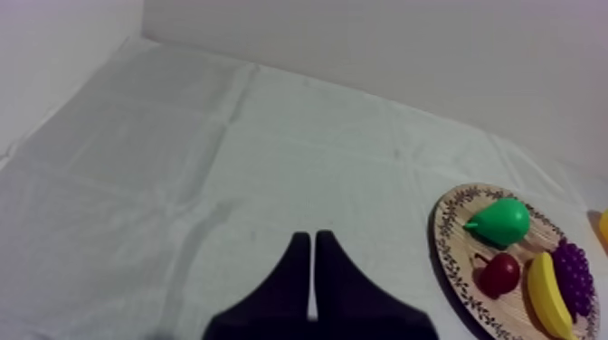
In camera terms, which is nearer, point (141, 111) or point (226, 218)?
point (226, 218)

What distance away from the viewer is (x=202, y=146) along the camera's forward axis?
0.436 meters

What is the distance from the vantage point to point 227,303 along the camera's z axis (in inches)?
11.36

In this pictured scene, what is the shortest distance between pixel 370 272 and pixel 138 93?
418 millimetres

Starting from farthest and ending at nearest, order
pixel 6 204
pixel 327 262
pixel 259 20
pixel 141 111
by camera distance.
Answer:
1. pixel 259 20
2. pixel 141 111
3. pixel 6 204
4. pixel 327 262

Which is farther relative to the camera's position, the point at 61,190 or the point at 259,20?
the point at 259,20

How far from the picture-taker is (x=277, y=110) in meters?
0.546

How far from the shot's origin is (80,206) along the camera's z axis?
0.313 metres

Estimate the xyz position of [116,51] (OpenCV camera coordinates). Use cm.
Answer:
(-35.4, -23.0, 56.3)

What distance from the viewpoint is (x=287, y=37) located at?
0.626 metres

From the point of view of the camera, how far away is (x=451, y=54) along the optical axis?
62.3 cm

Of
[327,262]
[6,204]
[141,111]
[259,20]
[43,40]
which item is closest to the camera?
[327,262]

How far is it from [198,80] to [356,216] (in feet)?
1.134

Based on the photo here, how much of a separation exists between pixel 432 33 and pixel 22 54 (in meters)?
0.675

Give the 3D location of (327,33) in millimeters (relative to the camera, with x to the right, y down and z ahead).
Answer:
(45, -262, 619)

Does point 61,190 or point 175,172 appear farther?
point 175,172

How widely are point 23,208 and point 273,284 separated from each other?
1.159ft

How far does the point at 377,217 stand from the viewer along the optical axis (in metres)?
0.423

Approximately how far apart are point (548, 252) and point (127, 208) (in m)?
0.593

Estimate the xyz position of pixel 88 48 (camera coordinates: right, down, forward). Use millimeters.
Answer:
(-352, -203, 465)

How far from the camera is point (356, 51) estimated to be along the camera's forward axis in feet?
2.092

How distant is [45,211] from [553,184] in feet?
2.955

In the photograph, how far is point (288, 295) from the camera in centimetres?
8.0
